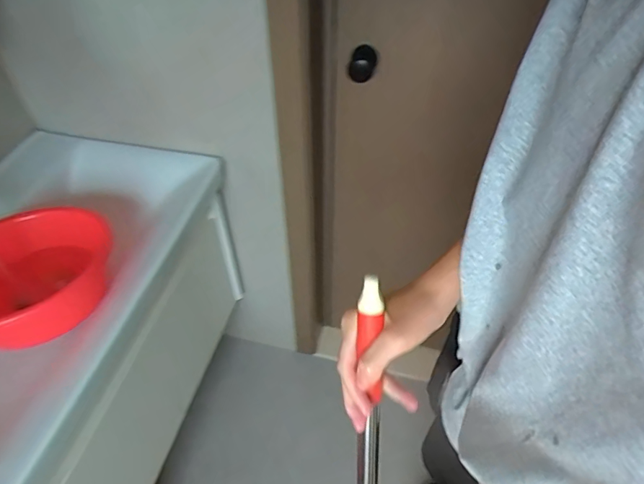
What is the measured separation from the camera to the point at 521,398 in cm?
36.3

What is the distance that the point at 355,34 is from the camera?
876 millimetres

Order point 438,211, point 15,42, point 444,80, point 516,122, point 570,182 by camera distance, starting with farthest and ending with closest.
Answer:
point 438,211, point 444,80, point 15,42, point 516,122, point 570,182

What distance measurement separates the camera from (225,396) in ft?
4.715

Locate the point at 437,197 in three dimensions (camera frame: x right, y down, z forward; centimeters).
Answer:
(39.5, -15.3, 158.6)

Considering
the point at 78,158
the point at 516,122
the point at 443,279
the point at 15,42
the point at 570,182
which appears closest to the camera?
the point at 570,182

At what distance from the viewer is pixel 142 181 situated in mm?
1068

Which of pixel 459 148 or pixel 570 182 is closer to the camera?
pixel 570 182

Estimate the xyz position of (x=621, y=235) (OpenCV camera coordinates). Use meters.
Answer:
(0.157, -0.003, 0.248)

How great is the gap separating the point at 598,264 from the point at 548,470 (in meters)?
0.156

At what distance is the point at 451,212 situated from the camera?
66.15 inches

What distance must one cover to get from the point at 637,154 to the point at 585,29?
0.093 meters

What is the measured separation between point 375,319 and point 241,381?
1.173 m

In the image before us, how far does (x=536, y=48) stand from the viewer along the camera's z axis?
1.078ft

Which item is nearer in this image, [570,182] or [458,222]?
[570,182]

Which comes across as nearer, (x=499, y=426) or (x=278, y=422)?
(x=499, y=426)

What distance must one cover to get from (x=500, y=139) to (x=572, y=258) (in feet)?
0.429

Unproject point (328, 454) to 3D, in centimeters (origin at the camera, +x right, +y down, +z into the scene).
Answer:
(1.8, 67.8, 144.3)

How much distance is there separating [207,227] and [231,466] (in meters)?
0.766

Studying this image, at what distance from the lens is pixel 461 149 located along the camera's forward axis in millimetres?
1492

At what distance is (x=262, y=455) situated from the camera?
140.4 centimetres

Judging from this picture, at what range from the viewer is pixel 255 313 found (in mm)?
1451

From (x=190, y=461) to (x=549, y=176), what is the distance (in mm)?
1360
